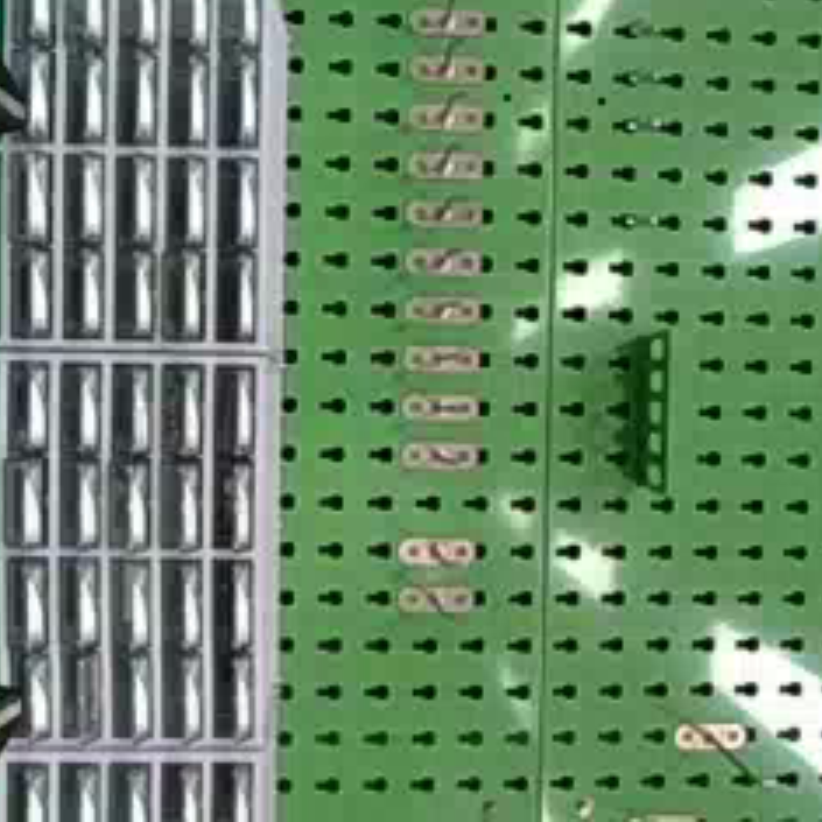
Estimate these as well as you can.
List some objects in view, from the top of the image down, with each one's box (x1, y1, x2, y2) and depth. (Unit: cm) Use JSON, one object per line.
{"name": "beige oval link plate", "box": [413, 7, 486, 38], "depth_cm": 78.2}
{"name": "beige oval link plate", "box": [413, 56, 486, 84], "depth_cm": 78.2}
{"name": "beige oval link plate", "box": [409, 105, 486, 133], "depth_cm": 78.3}
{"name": "beige oval link plate", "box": [409, 150, 486, 182], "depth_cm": 78.4}
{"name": "beige oval link plate", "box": [409, 199, 486, 227], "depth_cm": 78.6}
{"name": "beige oval link plate", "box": [406, 248, 483, 276], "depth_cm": 78.6}
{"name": "beige oval link plate", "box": [406, 297, 486, 325], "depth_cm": 78.6}
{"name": "beige oval link plate", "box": [406, 346, 483, 374], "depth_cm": 78.5}
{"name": "beige oval link plate", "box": [402, 395, 479, 423], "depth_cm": 78.5}
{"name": "beige oval link plate", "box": [402, 444, 483, 472], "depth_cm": 78.6}
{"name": "shiny metal part", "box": [112, 462, 150, 553], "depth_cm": 61.5}
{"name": "shiny metal part", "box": [175, 465, 203, 553], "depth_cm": 61.6}
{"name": "shiny metal part", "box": [220, 465, 255, 553], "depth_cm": 62.4}
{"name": "beige oval link plate", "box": [399, 539, 476, 567], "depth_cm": 78.5}
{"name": "shiny metal part", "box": [115, 563, 154, 654], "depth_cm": 62.0}
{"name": "beige oval link plate", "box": [399, 588, 476, 616], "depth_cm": 78.7}
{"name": "beige oval link plate", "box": [675, 724, 749, 752], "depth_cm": 80.3}

